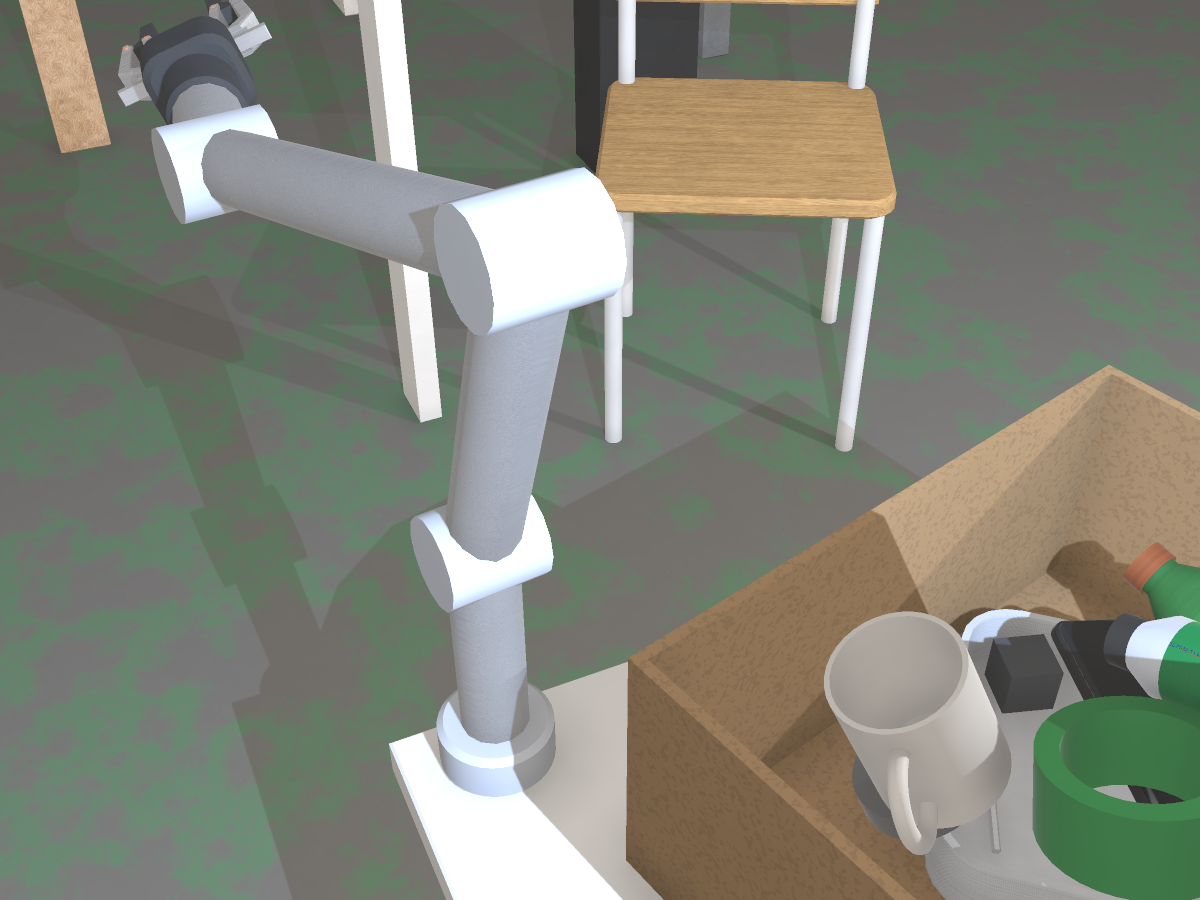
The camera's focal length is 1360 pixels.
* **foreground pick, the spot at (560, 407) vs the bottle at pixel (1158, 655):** bottle at pixel (1158, 655)
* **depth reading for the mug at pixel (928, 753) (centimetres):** 67.6
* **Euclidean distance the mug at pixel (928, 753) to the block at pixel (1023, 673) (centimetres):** 19.2
